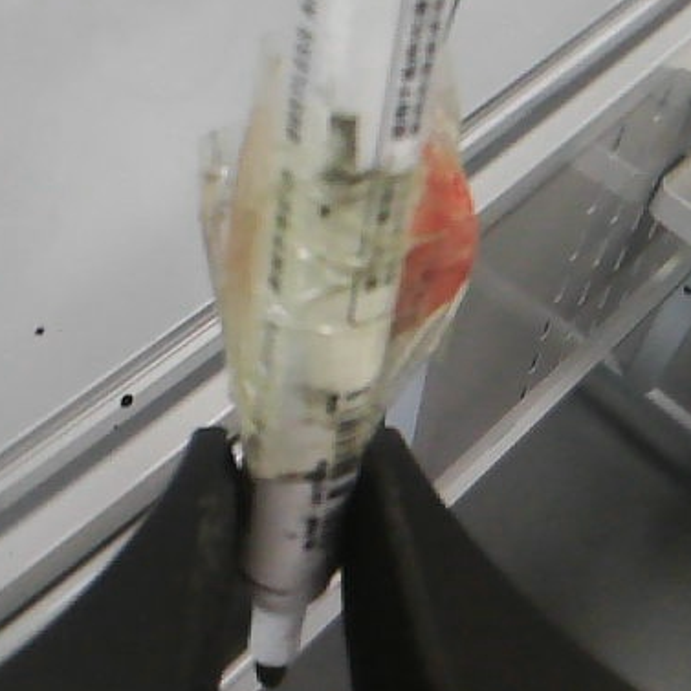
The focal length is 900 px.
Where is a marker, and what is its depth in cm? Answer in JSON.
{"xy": [341, 257], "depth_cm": 9.5}
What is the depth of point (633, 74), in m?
0.378
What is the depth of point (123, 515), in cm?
29.2
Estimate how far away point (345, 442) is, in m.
0.108
